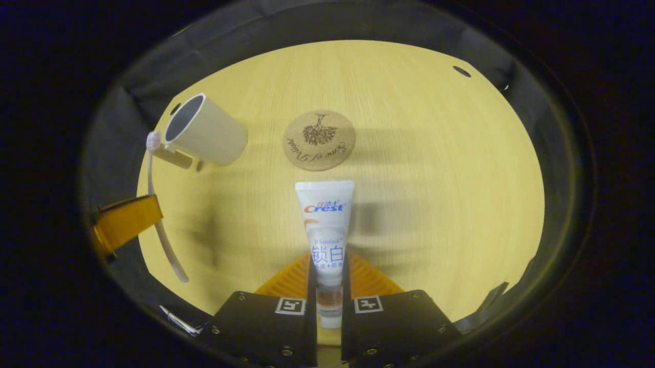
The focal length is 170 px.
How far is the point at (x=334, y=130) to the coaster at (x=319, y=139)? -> The 3D distance between the point at (x=334, y=130) and the coaster at (x=319, y=139) comes to 2.3 cm.
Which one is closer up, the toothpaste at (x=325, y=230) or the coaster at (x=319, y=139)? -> When the toothpaste at (x=325, y=230) and the coaster at (x=319, y=139) are compared by distance to the camera, the closer is the toothpaste.
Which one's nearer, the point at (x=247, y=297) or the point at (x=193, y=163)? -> Between the point at (x=247, y=297) and the point at (x=193, y=163), the one that comes first in depth is the point at (x=247, y=297).
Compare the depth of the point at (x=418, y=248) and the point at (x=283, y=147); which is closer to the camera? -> For the point at (x=418, y=248) versus the point at (x=283, y=147), closer to the camera is the point at (x=418, y=248).
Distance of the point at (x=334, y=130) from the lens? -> Relative to the camera, the point at (x=334, y=130) sits at a depth of 19.0 cm.
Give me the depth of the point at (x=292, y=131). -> The estimated depth of the point at (x=292, y=131) from the camera is 19.7 cm.
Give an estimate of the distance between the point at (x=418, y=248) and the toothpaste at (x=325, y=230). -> Measured in 3D, the distance from the point at (x=418, y=248) to the toothpaste at (x=325, y=230) is 11.6 cm.
